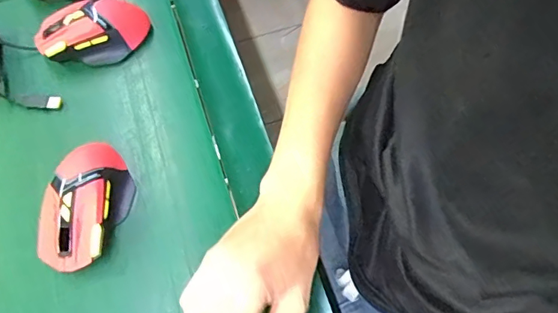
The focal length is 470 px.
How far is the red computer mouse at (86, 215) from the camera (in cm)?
42.7
